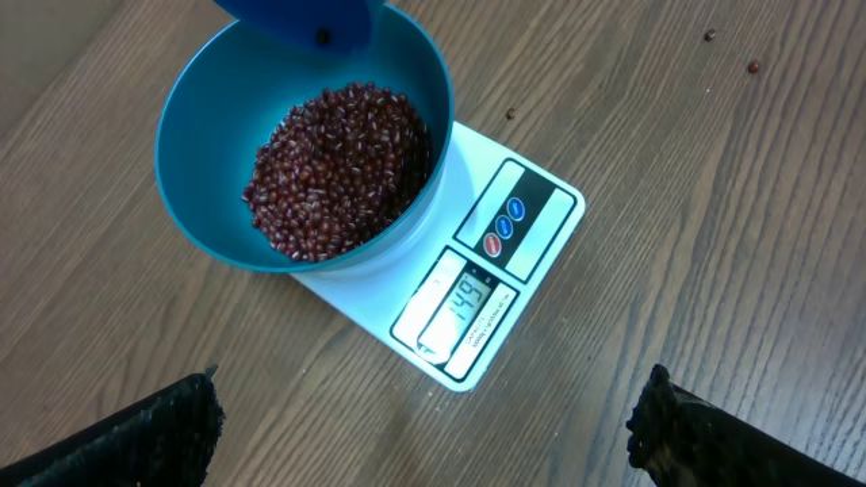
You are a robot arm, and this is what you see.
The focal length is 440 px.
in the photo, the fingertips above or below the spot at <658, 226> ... below
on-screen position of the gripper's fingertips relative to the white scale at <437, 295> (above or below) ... below
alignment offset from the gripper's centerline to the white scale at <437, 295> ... right: 2 mm / down: 79 mm
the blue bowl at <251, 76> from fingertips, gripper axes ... left: 118 mm / up: 46 mm / forward: 229 mm
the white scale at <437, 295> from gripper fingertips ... 183 mm
